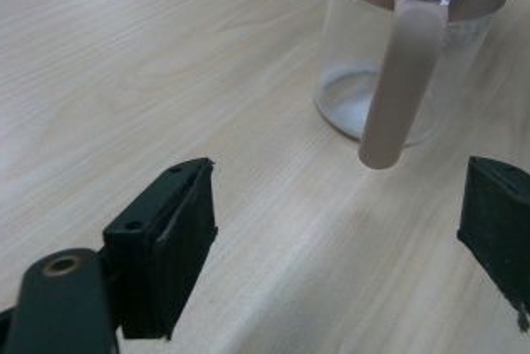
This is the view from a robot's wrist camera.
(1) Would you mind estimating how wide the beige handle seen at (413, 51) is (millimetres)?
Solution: I'd put it at 17mm.
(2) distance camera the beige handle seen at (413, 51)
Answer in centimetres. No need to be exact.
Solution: Roughly 12cm from the viewpoint.
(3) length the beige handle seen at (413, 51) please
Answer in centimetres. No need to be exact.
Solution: Somewhere around 7cm.
